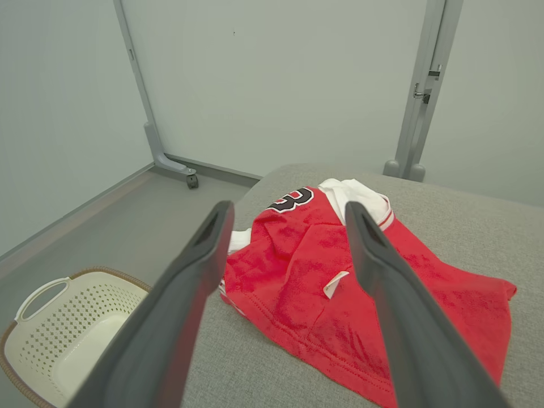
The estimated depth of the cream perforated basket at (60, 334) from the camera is 608 millimeters.
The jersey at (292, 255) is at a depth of 273 millimeters.
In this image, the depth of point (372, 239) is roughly 83 millimeters.
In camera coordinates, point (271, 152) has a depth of 877 millimeters.
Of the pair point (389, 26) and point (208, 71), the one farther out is point (208, 71).
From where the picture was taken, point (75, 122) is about 826 millimeters away.
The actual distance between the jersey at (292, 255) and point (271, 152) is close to 642 millimeters.
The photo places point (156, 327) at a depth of 61 millimeters.
